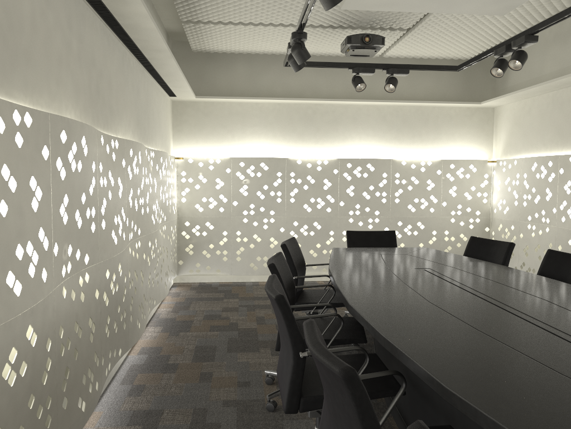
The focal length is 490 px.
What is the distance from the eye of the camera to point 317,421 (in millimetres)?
2040

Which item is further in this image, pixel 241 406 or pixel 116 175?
pixel 116 175

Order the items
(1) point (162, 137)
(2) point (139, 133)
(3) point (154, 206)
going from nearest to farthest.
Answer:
(2) point (139, 133)
(3) point (154, 206)
(1) point (162, 137)

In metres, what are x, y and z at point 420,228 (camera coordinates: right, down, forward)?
(1.54, 0.16, 5.64)

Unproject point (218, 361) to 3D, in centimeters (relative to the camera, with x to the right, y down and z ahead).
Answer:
(-43, 95, 318)

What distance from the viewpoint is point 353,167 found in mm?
5521

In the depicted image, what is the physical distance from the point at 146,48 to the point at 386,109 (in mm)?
3188

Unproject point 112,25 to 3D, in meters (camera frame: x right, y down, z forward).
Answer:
(-0.97, -1.05, 2.77)

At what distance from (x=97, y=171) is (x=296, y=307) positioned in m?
1.18

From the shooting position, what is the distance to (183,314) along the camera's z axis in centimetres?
429

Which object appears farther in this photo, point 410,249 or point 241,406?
point 410,249

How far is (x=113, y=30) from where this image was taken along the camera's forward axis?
2.85 m

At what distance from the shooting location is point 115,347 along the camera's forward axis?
282 cm

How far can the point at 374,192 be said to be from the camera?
18.3ft

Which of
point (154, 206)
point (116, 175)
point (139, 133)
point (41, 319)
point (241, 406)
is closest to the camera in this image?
point (41, 319)

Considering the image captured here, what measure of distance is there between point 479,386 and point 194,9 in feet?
11.5

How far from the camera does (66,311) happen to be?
2004 millimetres

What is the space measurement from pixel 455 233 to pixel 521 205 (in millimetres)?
833

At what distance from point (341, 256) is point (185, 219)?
8.27 ft

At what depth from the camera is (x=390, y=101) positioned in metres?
5.42

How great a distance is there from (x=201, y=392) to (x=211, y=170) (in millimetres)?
3079

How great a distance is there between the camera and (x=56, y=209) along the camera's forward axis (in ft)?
6.14

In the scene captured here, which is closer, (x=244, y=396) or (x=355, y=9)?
(x=244, y=396)
